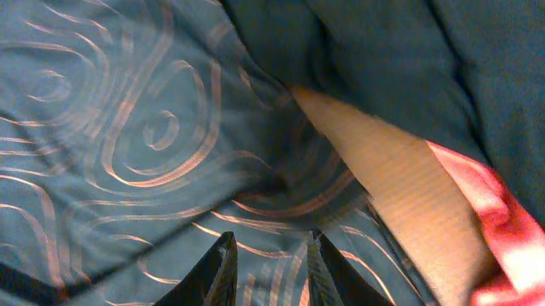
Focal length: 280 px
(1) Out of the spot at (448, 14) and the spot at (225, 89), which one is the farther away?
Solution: the spot at (225, 89)
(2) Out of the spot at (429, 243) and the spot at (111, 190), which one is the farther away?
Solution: the spot at (111, 190)
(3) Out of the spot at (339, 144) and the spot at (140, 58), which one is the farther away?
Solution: the spot at (140, 58)
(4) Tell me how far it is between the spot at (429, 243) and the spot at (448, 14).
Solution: around 0.116 m
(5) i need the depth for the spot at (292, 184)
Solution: around 0.164 m
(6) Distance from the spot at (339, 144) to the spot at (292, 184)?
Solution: around 0.036 m
